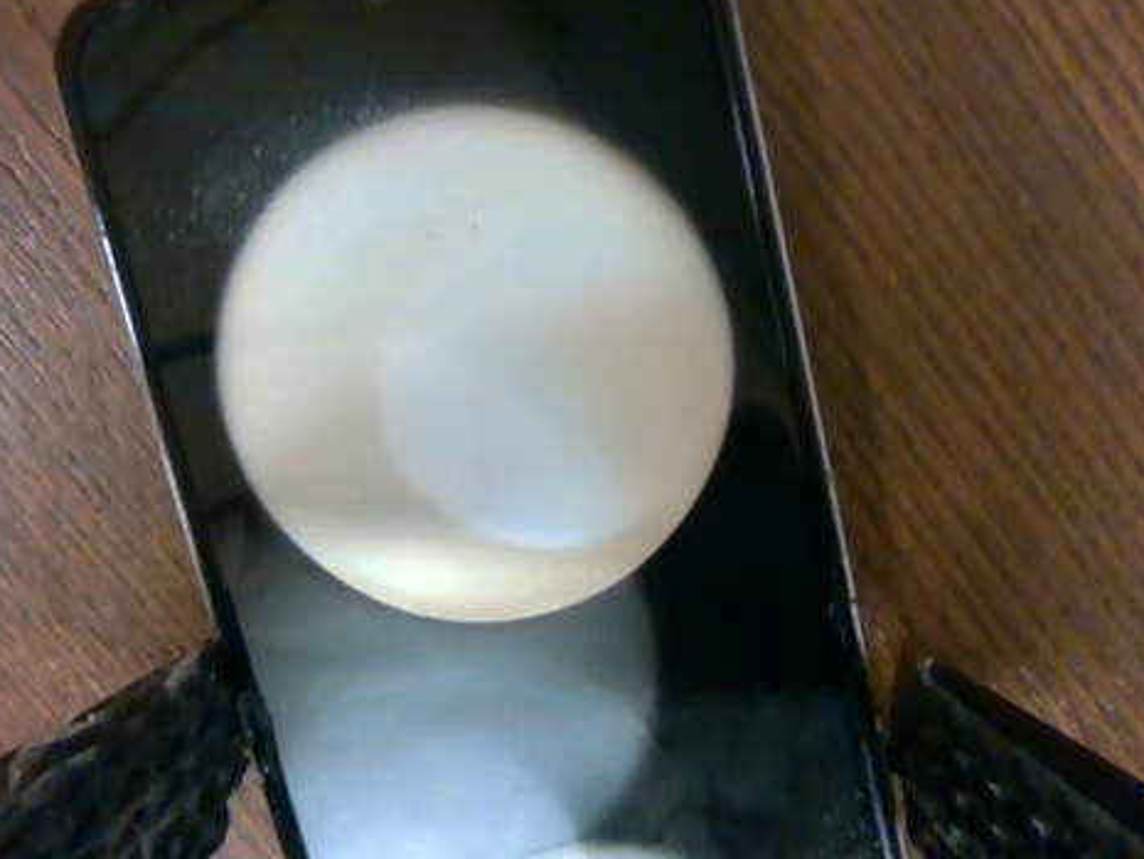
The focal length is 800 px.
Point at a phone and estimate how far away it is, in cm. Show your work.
Pixel: (640, 724)
Edge pixels: (176, 487), (806, 361)
Apparent size = √((806 - 176)² + (487 - 361)²) = 642 px
True size ≈ 7.1 cm
Distance from the camera = focal length × true size / apparent size = 800 × 7.1 / 642 = 8.8 cm
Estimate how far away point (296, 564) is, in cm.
8.4
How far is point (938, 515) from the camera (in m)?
0.10
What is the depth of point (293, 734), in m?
0.09
